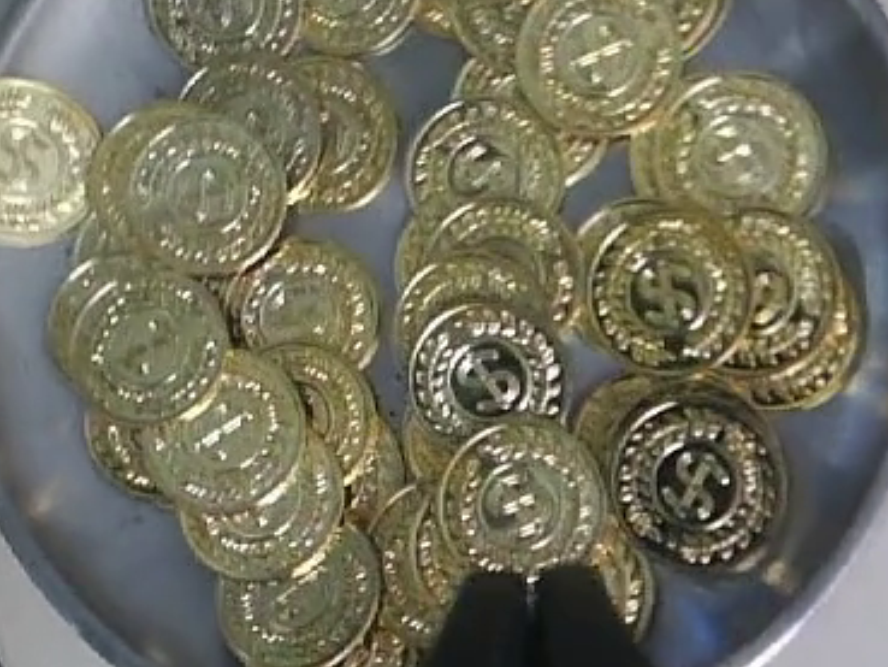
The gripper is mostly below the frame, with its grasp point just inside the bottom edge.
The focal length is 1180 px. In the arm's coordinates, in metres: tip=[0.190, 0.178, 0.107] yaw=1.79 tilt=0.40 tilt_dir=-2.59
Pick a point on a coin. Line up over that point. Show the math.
Coin: at (511, 494)
Spot straight below the gripper: (576, 503)
Error right in the picture ≈ -0.013 m
Error up in the picture ≈ 0.001 m
Picture right, in the arm's axes = (cos(yaw), sin(yaw)) = (cos(1.79), sin(1.79)) = (-0.217, 0.976)
Picture up, in the arm's axes = (-sin(yaw), cos(yaw)) = (-0.976, -0.217)
Move = error right · picture right + error up · picture up = -0.013 · (-0.217, 0.976) + 0.001 · (-0.976, -0.217) = (0.002, -0.013) m
New position = tip + move = (0.190, 0.178) + (0.002, -0.013) = (0.192, 0.165) m
Length of the move = √(0.002² + (-0.013)²) = 0.013 m
Lined up already (within 0.02 m)? 0.013 < 0.02, so yes
